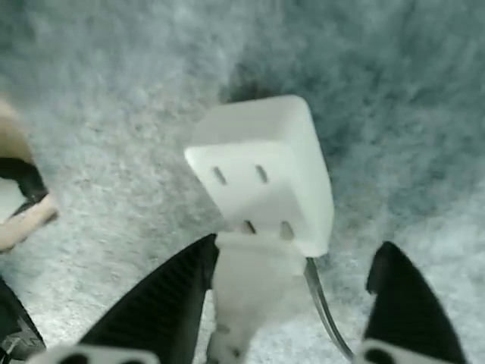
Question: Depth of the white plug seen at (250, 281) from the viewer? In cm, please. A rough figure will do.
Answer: 10 cm

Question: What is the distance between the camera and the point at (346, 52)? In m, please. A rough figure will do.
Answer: 0.09 m

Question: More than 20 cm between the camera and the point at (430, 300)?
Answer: No

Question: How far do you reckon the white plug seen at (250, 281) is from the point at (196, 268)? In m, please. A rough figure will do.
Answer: 0.02 m

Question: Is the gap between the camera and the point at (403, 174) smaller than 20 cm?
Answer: Yes

